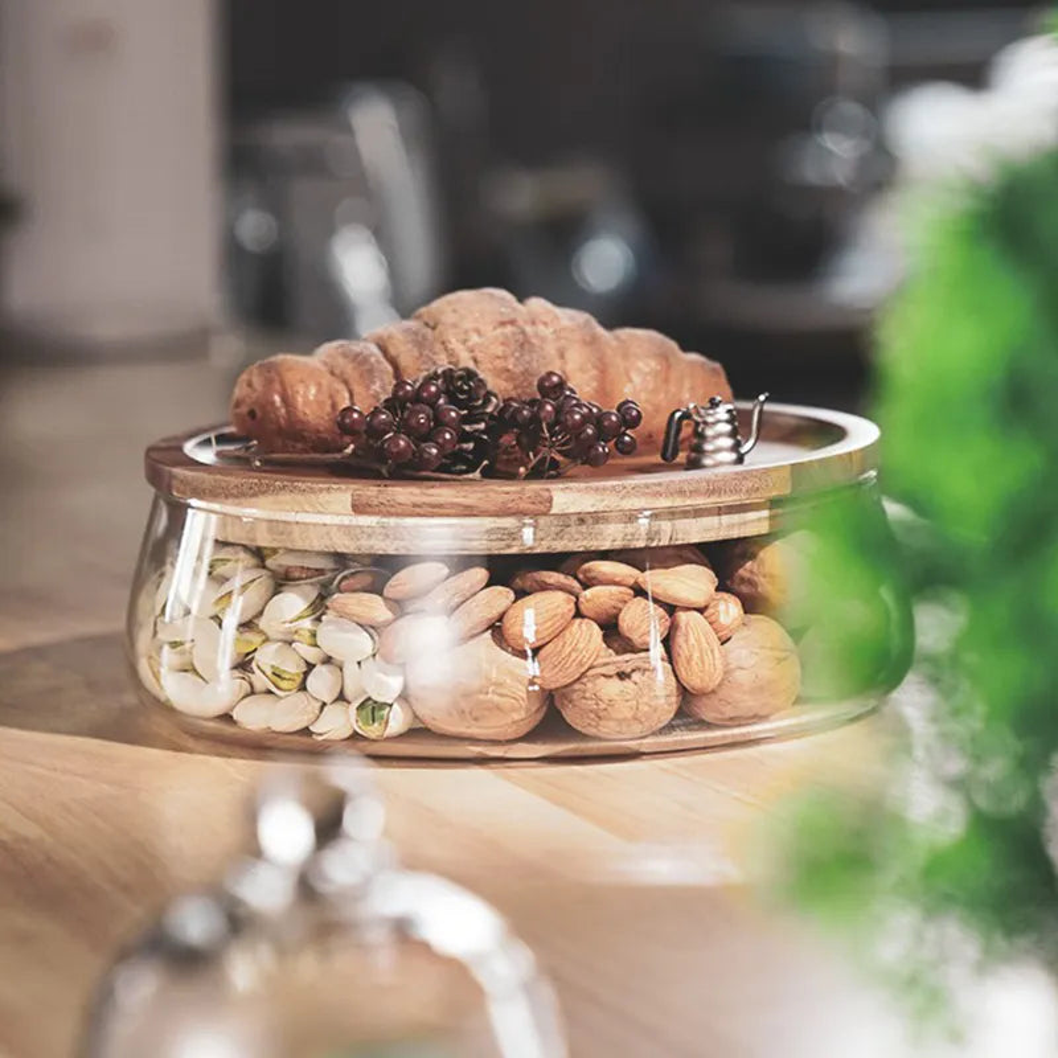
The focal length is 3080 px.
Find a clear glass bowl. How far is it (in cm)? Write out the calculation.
Location: (520, 603)
Opposite edges: (128, 619), (901, 593)
Apparent size = √((901 − 128)² + (619 − 593)²) = 773 px
Actual size ≈ 20.6 cm
Distance = focal length × actual size ÷ apparent size = 3080 × 20.6 ÷ 773 = 82.1 cm
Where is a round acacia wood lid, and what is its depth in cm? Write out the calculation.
Location: (521, 505)
Opposite edges: (162, 495), (870, 479)
Apparent size = √((870 − 162)² + (495 − 479)²) = 708 px
Actual size ≈ 18.9 cm
Distance = focal length × actual size ÷ apparent size = 3080 × 18.9 ÷ 708 = 82.2 cm
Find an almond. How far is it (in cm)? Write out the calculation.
Location: (696, 652)
Opposite edges: (684, 610), (706, 693)
Apparent size = √((706 − 684)² + (693 − 610)²) = 86 px
Actual size ≈ 2.3 cm
Distance = focal length × actual size ÷ apparent size = 3080 × 2.3 ÷ 86 = 82.4 cm
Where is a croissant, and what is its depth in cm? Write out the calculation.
Location: (478, 344)
Opposite edges: (236, 388), (712, 360)
Apparent size = √((712 − 236)² + (388 − 360)²) = 477 px
Actual size ≈ 13.9 cm
Distance = focal length × actual size ÷ apparent size = 3080 × 13.9 ÷ 477 = 89.8 cm
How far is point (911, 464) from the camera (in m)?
0.49
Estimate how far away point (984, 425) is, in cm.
48.8
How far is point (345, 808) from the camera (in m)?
0.53
